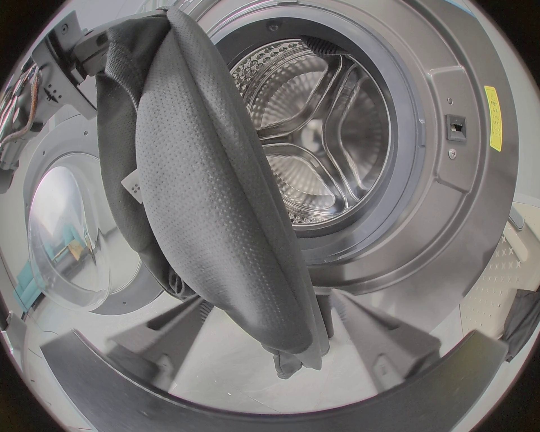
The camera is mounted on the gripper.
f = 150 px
Query: please estimate depth for the spot at pixel column 400, row 198
Result: 10.3cm
Query: please estimate depth for the spot at pixel column 314, row 87
Result: 30.3cm
Query: please estimate depth for the spot at pixel column 299, row 94
Result: 33.1cm
Query: please estimate depth for the spot at pixel column 334, row 138
Result: 34.1cm
Query: please estimate depth for the spot at pixel column 378, row 283
Result: 15.1cm
